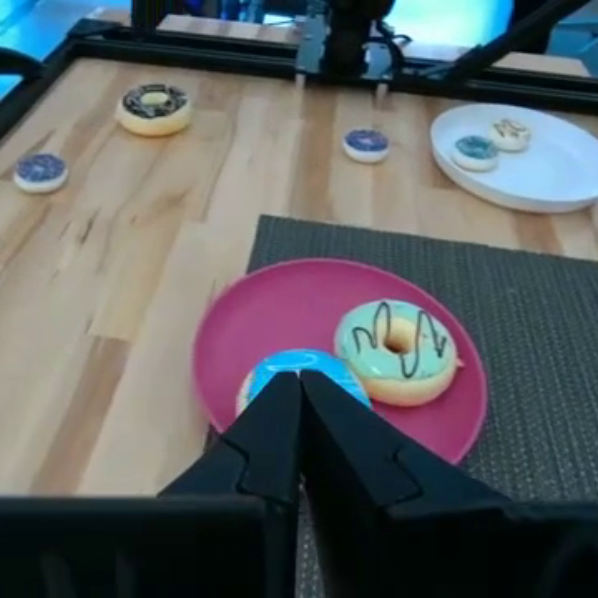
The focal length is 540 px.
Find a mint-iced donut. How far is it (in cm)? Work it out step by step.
Location: (394, 346)
Opposite edges: (363, 305), (436, 398)
Apparent size = sqrt((436 - 363)**2 + (398 - 305)**2) = 118 px
Physical size ~ 8.1 cm
Depth = focal length * physical size / apparent size = 540 * 8.1 / 118 = 37.1 cm
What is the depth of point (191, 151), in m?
0.585
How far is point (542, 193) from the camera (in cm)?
54.7
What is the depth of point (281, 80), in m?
0.720
